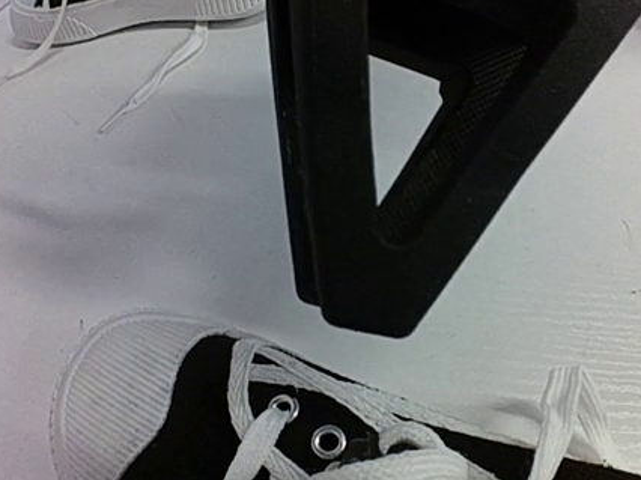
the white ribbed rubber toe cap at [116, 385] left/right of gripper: Left
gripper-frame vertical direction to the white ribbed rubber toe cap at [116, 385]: Down
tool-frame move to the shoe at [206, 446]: 49 millimeters left, 25 millimeters down, 17 millimeters forward
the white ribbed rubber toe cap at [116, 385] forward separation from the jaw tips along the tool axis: 31 millimeters
